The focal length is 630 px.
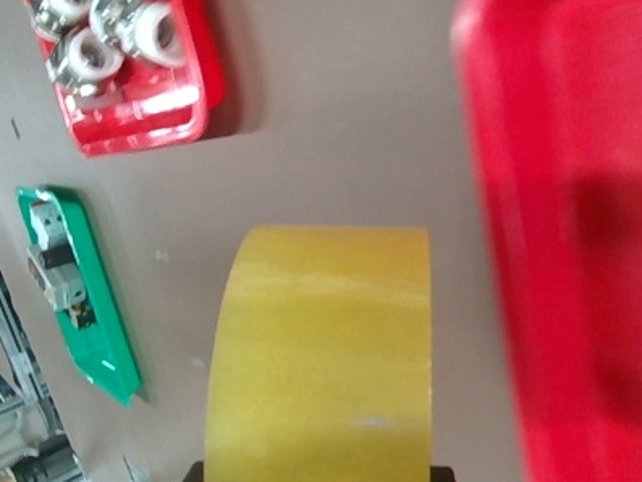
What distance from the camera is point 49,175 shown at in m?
0.954

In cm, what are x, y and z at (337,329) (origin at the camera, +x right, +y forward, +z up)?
(0.4, 13.3, -1.9)

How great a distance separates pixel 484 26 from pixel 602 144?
0.067m

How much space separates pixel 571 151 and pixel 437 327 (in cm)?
14.5

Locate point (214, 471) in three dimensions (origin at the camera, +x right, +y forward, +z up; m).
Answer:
(-0.022, 0.130, -0.048)

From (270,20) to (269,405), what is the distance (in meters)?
0.323

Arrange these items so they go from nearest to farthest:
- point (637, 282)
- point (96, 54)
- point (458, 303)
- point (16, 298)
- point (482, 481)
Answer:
point (637, 282) < point (458, 303) < point (482, 481) < point (96, 54) < point (16, 298)

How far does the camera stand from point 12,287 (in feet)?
5.225

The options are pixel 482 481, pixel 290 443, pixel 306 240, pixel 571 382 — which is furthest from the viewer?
pixel 482 481

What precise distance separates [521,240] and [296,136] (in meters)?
0.198

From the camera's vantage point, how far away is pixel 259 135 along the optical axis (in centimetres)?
45.4

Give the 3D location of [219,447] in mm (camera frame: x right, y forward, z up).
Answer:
(-21, 130, -43)

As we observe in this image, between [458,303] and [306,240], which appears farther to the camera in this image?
[458,303]

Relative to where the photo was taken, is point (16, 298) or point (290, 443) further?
point (16, 298)

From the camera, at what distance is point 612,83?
0.773 feet

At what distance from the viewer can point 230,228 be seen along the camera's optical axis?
54.1 centimetres

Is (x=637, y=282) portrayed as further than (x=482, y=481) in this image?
No

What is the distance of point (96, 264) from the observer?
34.76 inches

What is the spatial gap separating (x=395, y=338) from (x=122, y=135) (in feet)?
1.859

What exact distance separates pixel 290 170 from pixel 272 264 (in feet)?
0.967

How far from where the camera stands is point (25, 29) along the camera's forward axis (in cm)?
81.2

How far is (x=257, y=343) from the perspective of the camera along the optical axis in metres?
0.135

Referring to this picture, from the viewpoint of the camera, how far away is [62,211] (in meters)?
0.846
